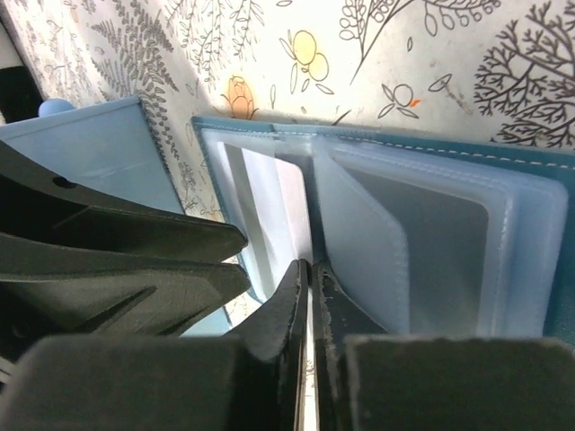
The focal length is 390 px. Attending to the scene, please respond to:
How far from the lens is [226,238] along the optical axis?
0.180m

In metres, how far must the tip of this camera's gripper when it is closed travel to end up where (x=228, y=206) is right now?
0.059

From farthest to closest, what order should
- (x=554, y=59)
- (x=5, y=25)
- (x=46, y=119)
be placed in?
(x=5, y=25) → (x=46, y=119) → (x=554, y=59)

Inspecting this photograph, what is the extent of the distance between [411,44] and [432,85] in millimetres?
11

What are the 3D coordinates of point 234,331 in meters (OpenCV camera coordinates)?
(-0.011, 0.024, 0.080)

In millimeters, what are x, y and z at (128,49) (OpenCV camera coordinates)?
(-86, -89, 215)

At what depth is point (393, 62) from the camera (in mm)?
96

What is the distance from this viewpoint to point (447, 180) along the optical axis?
8.9cm

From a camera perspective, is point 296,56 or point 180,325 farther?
point 180,325

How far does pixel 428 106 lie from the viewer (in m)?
0.094

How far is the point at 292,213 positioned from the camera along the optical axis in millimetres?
144

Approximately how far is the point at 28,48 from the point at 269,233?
36.7 cm

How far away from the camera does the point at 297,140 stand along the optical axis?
0.132 meters

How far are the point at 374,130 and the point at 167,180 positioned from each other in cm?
16.9

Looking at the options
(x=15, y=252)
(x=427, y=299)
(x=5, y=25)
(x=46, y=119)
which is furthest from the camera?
(x=5, y=25)

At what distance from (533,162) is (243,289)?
115 millimetres

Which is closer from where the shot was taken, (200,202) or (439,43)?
(439,43)

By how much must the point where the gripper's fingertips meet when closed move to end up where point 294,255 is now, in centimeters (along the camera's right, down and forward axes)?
(-0.7, -0.4, 0.5)

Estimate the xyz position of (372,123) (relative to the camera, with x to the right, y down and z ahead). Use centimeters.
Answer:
(2.4, -2.6, 10.9)

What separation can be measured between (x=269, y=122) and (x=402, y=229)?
68 millimetres

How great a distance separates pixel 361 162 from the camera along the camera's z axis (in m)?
0.110

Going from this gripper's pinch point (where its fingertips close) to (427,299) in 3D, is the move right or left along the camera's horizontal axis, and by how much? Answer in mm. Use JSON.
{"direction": "right", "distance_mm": 30}

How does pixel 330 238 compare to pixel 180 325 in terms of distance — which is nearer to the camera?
pixel 330 238

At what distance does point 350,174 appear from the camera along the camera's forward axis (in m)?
0.114

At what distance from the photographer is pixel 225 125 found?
0.165 meters

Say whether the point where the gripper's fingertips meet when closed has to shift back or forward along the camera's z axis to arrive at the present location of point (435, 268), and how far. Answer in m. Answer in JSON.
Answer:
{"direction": "back", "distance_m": 0.048}

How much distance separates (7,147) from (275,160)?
0.372 feet
